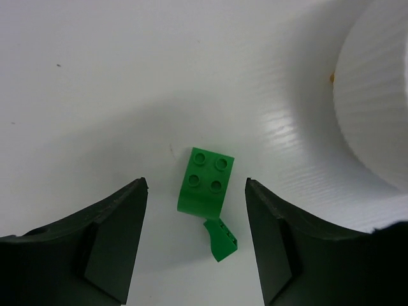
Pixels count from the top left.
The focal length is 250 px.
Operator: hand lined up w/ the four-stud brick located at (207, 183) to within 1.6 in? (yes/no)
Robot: yes
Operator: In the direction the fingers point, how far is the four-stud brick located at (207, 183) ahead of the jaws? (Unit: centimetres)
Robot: Roughly 1.3 cm.
